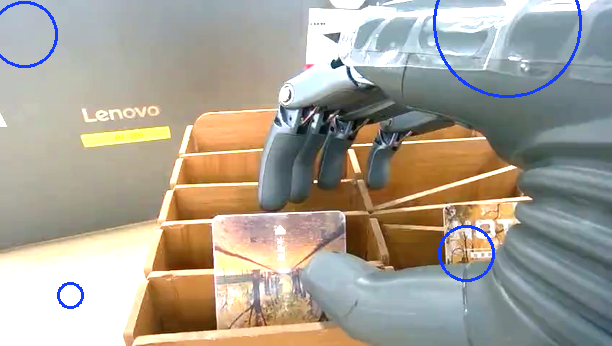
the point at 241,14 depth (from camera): 26.8 centimeters
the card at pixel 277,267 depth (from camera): 11.9 centimeters
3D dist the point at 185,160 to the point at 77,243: 20.3 centimeters
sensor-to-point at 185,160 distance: 18.5 centimeters
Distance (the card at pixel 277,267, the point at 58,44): 24.3 centimeters
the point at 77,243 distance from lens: 29.8 centimeters
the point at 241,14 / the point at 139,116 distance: 12.7 centimeters
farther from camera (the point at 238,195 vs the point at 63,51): The point at 63,51
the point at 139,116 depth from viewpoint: 27.6 centimeters
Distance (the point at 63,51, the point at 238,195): 18.6 centimeters
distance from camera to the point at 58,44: 22.9 centimeters
